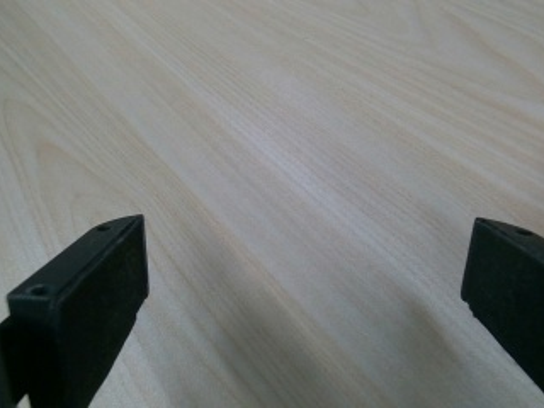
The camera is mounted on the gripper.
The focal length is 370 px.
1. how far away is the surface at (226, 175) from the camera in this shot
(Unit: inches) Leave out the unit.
5.9
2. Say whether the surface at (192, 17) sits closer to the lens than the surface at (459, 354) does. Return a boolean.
False
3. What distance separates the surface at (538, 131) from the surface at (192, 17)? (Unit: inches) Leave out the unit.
6.8
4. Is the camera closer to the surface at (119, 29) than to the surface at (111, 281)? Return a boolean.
False
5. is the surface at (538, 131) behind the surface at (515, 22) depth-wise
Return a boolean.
False
